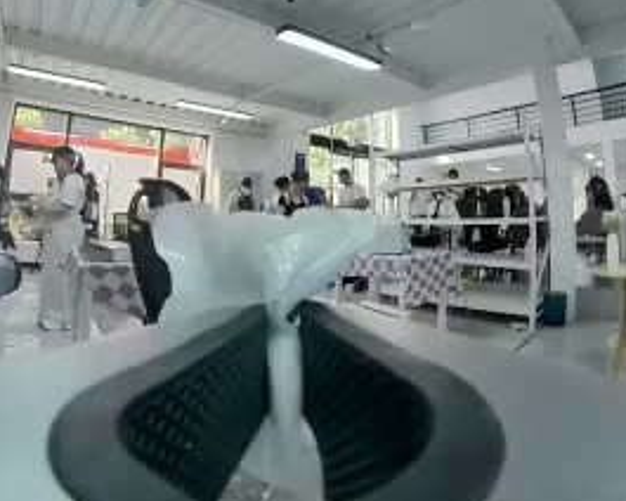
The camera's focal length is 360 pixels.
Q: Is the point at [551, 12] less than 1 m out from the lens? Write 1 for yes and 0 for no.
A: 0
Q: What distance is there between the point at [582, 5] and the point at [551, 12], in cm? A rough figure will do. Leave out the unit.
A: 38
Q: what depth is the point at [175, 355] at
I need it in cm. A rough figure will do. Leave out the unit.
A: 8
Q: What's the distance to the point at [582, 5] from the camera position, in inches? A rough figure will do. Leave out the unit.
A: 88
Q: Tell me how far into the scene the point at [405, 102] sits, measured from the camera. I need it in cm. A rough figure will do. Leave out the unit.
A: 448
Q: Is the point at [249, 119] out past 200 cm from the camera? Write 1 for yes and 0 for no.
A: 1
